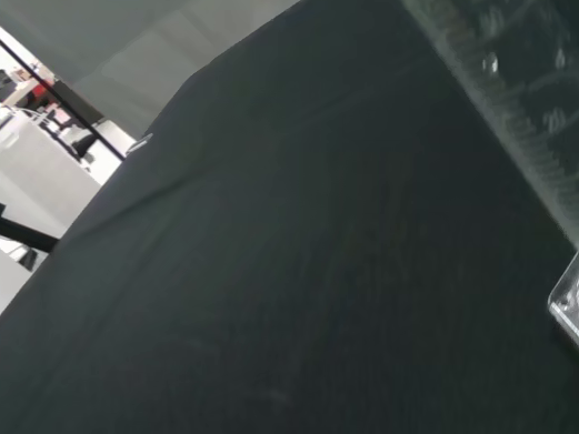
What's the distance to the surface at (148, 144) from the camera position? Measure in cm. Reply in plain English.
The surface at (148, 144) sits about 82.5 cm away.
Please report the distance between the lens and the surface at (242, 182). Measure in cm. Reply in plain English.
Maybe 50.9 cm.
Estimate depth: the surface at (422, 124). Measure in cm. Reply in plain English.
Roughly 38.0 cm from the viewpoint.
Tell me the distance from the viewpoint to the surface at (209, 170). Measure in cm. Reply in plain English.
The depth is 58.7 cm.
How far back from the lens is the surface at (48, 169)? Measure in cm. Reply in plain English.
Depth: 272.5 cm.
